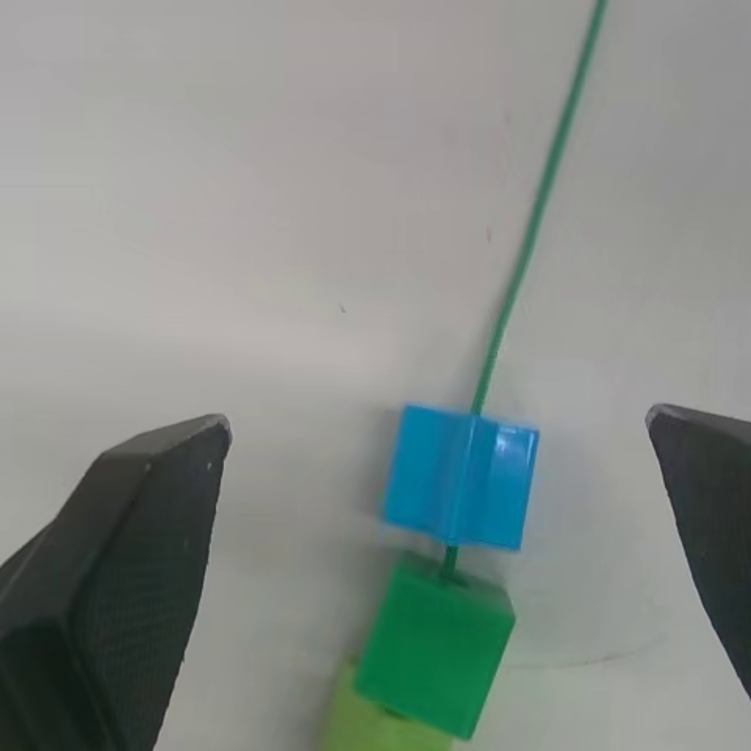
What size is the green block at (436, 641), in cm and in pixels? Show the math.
Real size ≈ 3.3 cm
Endpoints: (409, 715), (462, 575)
Size in the image = √((462 − 409)² + (715 − 575)²) = 150 px
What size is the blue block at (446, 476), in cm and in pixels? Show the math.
Real size ≈ 3.1 cm
Endpoints: (393, 467), (528, 492)
Size in the image = √((528 − 393)² + (492 − 467)²) = 137 px
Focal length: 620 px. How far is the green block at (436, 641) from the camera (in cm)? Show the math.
Depth = focal length × real size / size in the image = 620 × 3.3 / 150 = 13.6 cm
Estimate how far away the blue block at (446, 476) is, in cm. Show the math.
Depth = focal length × real size / size in the image = 620 × 3.1 / 137 = 14.0 cm
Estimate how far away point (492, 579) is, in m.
0.156
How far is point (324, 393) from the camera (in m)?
0.173
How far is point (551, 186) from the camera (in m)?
0.168
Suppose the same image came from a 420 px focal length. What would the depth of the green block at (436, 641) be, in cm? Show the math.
Depth = focal length × real size / size in the image = 420 × 3.3 / 150 = 9.2 cm
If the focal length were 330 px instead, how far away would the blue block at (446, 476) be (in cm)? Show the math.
Depth = focal length × real size / size in the image = 330 × 3.1 / 137 = 7.5 cm
